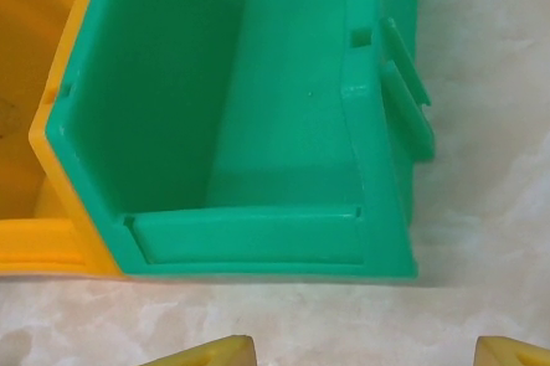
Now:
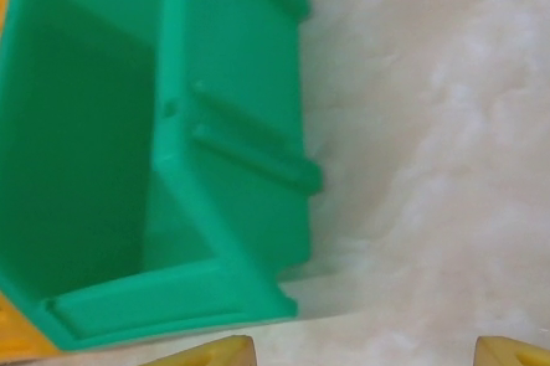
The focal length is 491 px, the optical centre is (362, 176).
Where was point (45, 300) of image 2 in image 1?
[124, 216]
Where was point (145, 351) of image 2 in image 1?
[198, 290]
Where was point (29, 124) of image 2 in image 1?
[133, 27]
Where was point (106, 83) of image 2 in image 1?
[201, 5]
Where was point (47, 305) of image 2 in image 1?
[125, 221]
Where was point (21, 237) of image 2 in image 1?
[112, 144]
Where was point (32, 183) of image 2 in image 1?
[128, 89]
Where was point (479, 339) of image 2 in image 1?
on the gripper
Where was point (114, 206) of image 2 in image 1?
[192, 134]
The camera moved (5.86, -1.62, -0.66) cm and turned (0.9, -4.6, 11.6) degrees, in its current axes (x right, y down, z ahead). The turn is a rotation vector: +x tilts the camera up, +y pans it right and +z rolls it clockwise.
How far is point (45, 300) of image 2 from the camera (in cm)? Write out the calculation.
In image 1: (124, 216)
Lens distortion: small
Without the rotation = (124, 216) rotated by (-0.9, 4.6, -11.6) degrees = (183, 264)
Shift in x = 183 - 45 = 138 px
Pixels from centre = 183 - 362 = -179 px
Depth = (focal length * move right - pixels from centre * move ahead) / shift = (491 * 5.86 - (-179) * (-0.66)) / 138 = (2877.26 - 118.14) / 138 = 2759.12 / 138 = 20.0 cm
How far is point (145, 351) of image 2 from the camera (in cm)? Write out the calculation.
In image 1: (198, 290)
Lens distortion: small
Without the rotation = (198, 290) rotated by (-0.9, 4.6, -11.6) degrees = (266, 322)
Shift in x = 266 - 145 = 121 px
Pixels from centre = 266 - 362 = -96 px
Depth = (focal length * move right - pixels from centre * move ahead) / shift = (491 * 5.86 - (-96) * (-0.66)) / 121 = (2877.26 - 63.36) / 121 = 2813.9 / 121 = 23.3 cm
